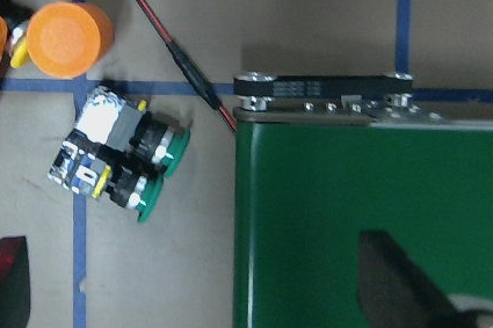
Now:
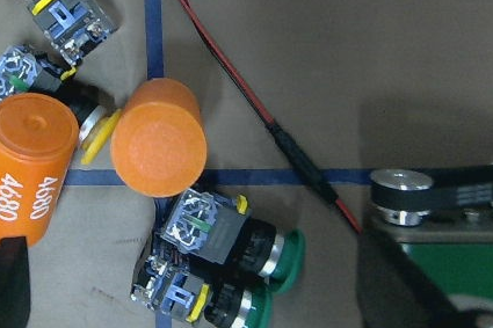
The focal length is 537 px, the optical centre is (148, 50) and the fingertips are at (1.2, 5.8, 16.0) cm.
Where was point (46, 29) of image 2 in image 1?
out of view
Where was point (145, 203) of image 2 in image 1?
[66, 106]
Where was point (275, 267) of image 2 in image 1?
[164, 155]
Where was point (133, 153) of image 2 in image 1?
[44, 42]
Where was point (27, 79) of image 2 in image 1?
out of view
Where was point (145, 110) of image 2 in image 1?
[54, 9]
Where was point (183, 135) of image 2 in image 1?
[82, 29]
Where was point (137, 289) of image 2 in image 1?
[54, 170]
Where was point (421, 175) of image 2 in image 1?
[271, 73]
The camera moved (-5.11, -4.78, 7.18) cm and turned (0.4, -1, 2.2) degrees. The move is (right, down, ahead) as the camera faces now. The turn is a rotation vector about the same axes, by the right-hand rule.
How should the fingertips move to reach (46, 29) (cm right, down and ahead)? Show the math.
Same point in image 1: out of view, so can't triangulate
Depth by eye ≈ 29.4 cm
Right of the camera = (x − centre x) × depth / focal length = (46 − 148) × 29.4 / 537 = -5.6 cm
Down from the camera = (y − centre y) × depth / focal length = (29 − 50) × 29.4 / 537 = -1.1 cm
Offset = (right, down, depth) − fingertips = (-5.6, -1.1, 29.4) − (1.2, 5.8, 16.0) = (-6.8, -6.9, 13.4) cm
Between the fingers? no
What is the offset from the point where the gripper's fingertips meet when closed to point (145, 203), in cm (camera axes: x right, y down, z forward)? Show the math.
Same point in image 1: (66, 106)
Lens distortion: small
With the camera's turn undone = (66, 106) rotated by (-0.4, 1, -2.2) degrees = (78, 113)
Disparity in y = 113 − 203 = -90 px
Pixels from centre = 113 − 50 = 63 px
Depth = (focal length × move down − pixels from centre × move ahead) / disparity = (537 × (-4.78) − 63 × 7.18) / (-90) = (-2566.86 − 452.34) / (-90) = -3019.2 / (-90) = 33.5 cm
Right of the camera = (x − centre x) × depth / focal length = (145 − 148) × 33.5 / 537 = -0.2 cm
Down from the camera = (y − centre y) × depth / focal length = (203 − 50) × 33.5 / 537 = 9.5 cm
Offset = (right, down, depth) − fingertips = (-0.2, 9.5, 33.5) − (1.2, 5.8, 16.0) = (-1.4, 3.7, 17.5) cm
Between the fingers? no
